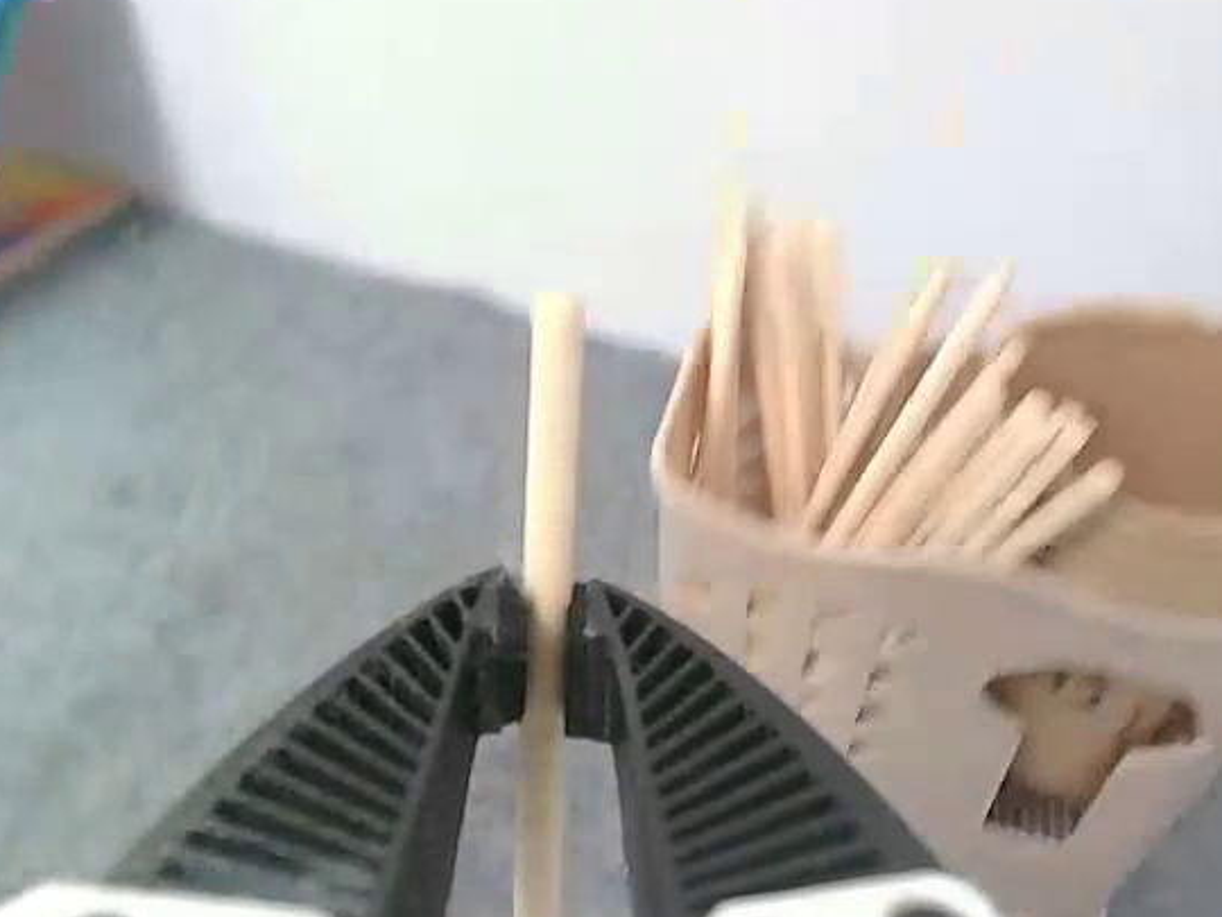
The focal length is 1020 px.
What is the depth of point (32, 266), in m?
0.565
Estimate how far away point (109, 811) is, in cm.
33.6
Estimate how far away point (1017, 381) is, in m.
0.254
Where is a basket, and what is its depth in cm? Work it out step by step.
Location: (890, 650)
Endpoints: (660, 554), (1208, 781)
Size in pixels = √((1208 - 660)² + (781 - 554)²) = 593 px
Actual size ≈ 14.7 cm
Distance = focal length × actual size / size in pixels = 1020 × 14.7 / 593 = 25.3 cm
